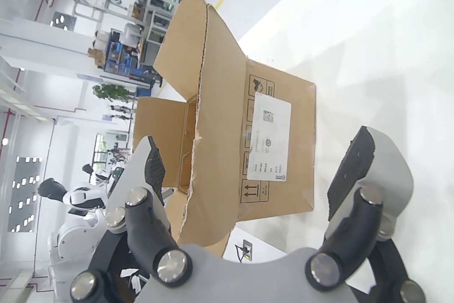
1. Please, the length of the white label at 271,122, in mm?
126 millimetres.
